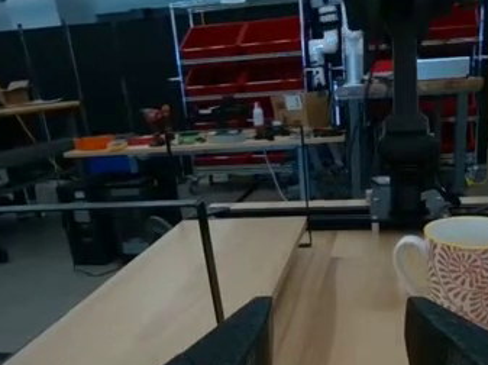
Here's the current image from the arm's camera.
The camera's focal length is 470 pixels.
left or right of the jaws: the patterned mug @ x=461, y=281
right
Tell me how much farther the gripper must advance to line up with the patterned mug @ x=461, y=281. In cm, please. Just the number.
26
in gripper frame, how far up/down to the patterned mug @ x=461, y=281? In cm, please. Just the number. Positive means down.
11
